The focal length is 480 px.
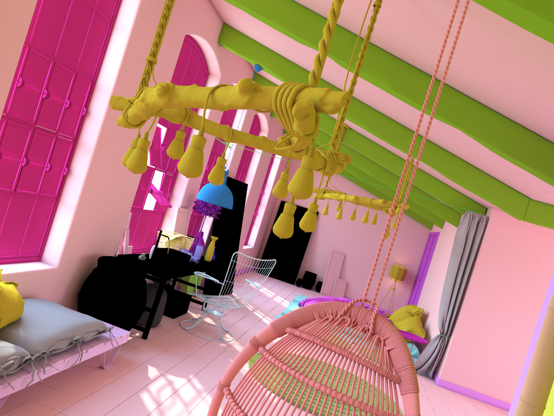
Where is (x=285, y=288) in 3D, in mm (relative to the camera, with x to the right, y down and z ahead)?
(233, 1957, 12549)

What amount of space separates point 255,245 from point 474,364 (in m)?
7.09

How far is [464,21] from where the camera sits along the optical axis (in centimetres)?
305

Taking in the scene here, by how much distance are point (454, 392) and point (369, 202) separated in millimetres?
3233

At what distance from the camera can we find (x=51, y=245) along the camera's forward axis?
465 centimetres

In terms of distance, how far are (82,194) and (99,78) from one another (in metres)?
1.13

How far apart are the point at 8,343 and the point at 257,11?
135 inches

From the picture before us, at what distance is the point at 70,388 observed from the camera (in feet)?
12.7

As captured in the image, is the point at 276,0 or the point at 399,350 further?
the point at 276,0

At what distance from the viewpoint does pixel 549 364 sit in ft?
8.22

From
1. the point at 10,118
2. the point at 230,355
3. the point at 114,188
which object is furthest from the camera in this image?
the point at 230,355

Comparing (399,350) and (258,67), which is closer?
(399,350)

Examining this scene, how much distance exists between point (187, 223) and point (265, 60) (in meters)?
2.68

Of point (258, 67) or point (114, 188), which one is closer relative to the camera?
point (114, 188)

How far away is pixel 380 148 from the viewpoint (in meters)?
8.19

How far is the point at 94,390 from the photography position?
13.0 ft

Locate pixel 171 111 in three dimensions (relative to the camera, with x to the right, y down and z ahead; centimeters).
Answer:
(-63, -61, 288)

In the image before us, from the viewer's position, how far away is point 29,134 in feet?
13.2

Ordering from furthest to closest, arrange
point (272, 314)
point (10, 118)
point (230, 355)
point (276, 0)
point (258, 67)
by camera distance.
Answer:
point (272, 314), point (258, 67), point (230, 355), point (276, 0), point (10, 118)

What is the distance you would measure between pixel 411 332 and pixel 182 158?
8.24 meters

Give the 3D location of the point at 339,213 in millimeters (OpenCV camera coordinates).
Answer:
(997, 2, 7654)

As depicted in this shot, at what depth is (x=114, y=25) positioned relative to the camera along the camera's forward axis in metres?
4.64

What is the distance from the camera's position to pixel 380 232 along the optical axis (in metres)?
13.7
